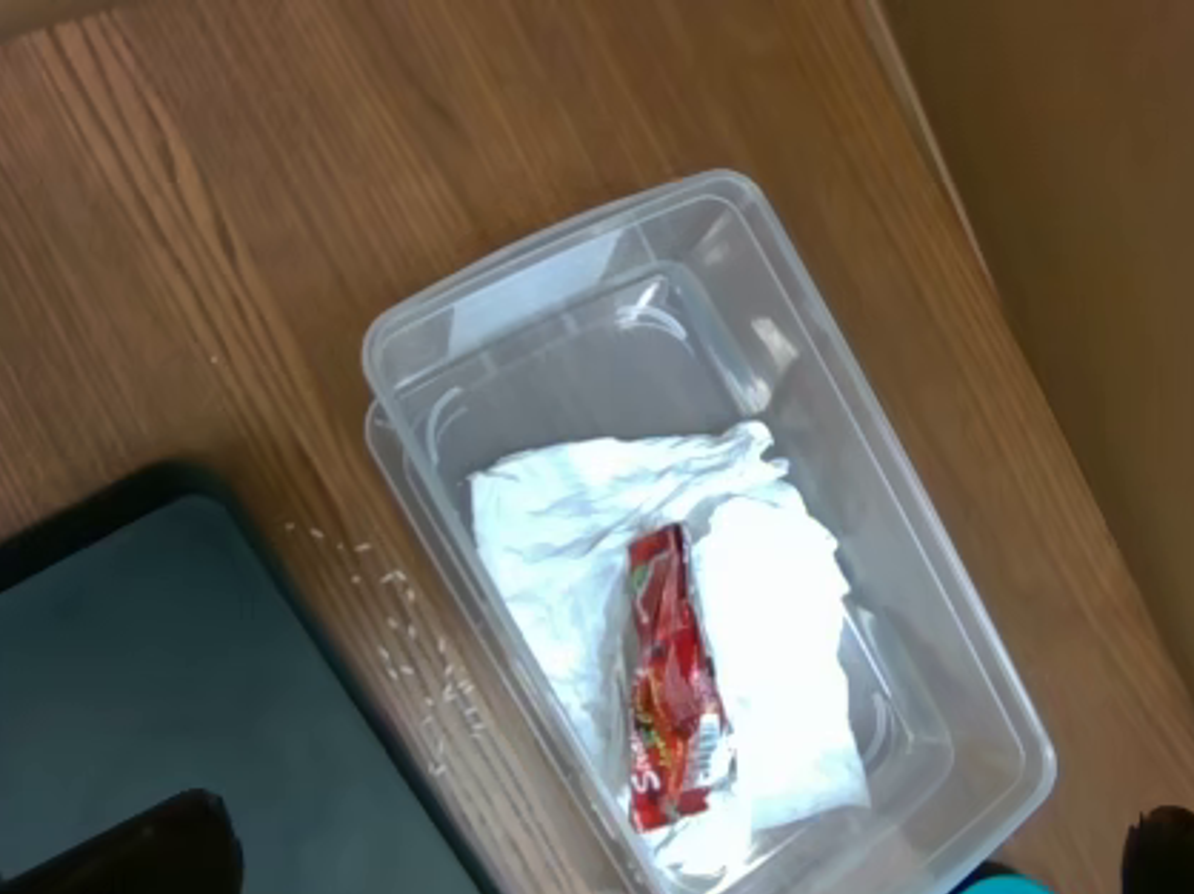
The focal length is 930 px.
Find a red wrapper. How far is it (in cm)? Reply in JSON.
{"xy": [678, 718], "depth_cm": 41.3}
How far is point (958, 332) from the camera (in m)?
0.549
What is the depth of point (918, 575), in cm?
43.7
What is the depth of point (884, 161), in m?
0.543
